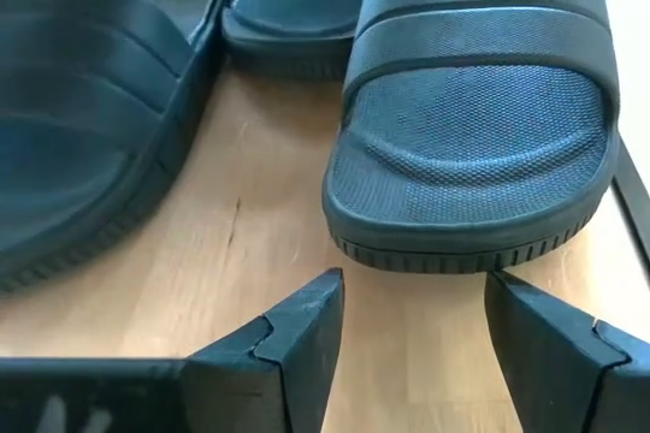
Query: Could you tell me how far to the left or right the black slide seen at column 106, row 65 is from the fingers? A rough figure will do.
Result: Roughly 12 centimetres left for the black slide seen at column 106, row 65.
Query: Could you tell me how far to the left or right the strap seen at column 542, row 36 is from the fingers? A rough figure will do.
Result: Roughly 3 centimetres right for the strap seen at column 542, row 36.
Query: How much further along its pointing direction must the tool tip go to reach the level of the strap seen at column 542, row 36? A rough figure will do.
Result: Around 2 centimetres forward.
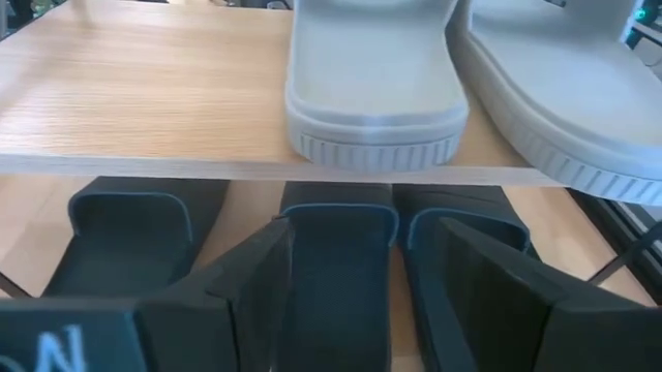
Query: Could you tell me how far to the left or right the black slide seen at column 334, row 340 is from the fingers? A rough figure will do.
Result: Roughly 1 centimetre left for the black slide seen at column 334, row 340.
Query: How much further along its pointing direction must the tool tip go to reach the level of the black slide seen at column 334, row 340? A rough figure will do.
Result: Around 7 centimetres forward.
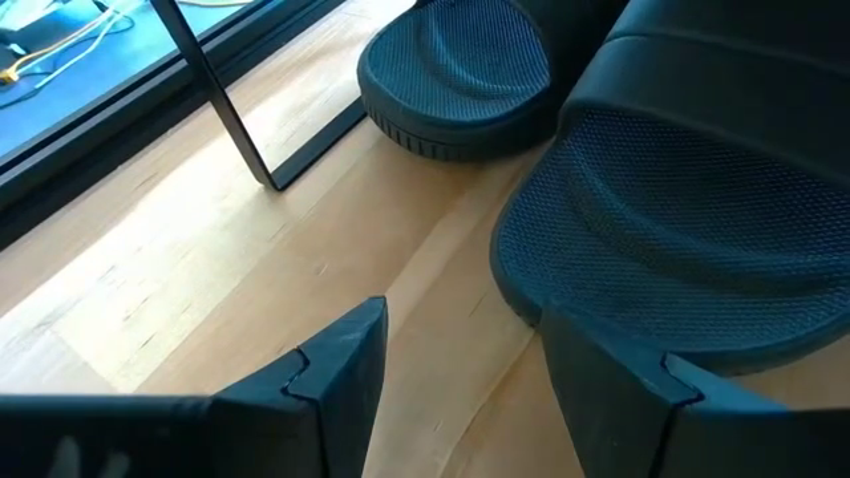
Query: How much further along its pointing direction must the tool tip go to reach the level of the black slide seen at column 470, row 67? A rough figure will do.
Result: Around 9 centimetres forward.
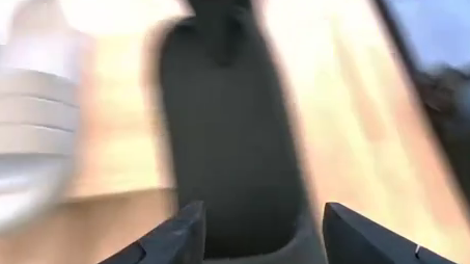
Query: How much further along its pointing direction must the tool tip go to reach the level of the beige-grey slide seen at column 4, row 153? A rough figure will do.
Result: Around 14 centimetres forward.
